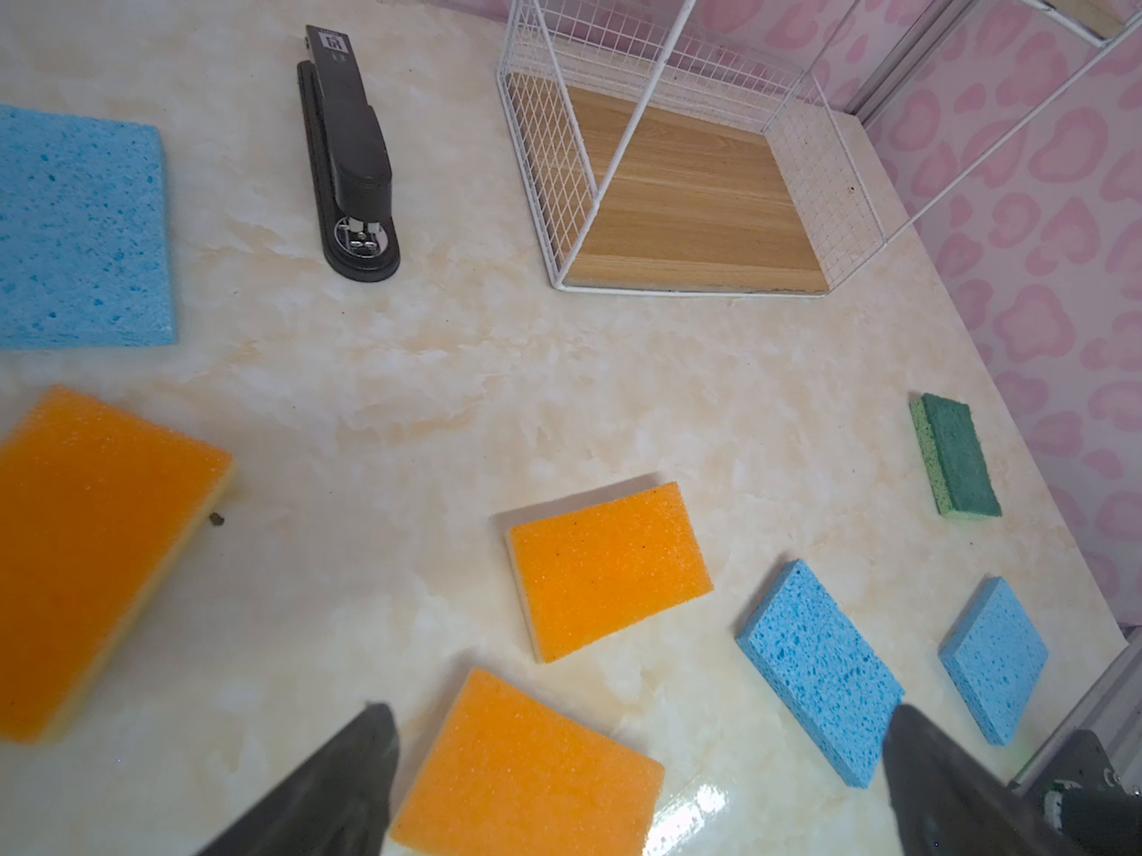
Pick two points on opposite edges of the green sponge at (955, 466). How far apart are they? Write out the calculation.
Actual span ≈ 11.7 cm
Edges: (933, 395), (971, 516)
Apparent span = √((971 − 933)² + (516 − 395)²) = 127 px
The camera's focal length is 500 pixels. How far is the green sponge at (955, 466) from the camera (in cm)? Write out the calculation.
Depth = focal length × actual span / apparent span = 500 × 11.7 / 127 = 46.1 cm
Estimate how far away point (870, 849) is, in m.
0.327
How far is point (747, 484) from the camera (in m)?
0.386
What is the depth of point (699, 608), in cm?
33.2
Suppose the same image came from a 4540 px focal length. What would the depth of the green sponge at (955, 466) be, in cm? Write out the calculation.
Depth = focal length × actual span / apparent span = 4540 × 11.7 / 127 = 418.3 cm
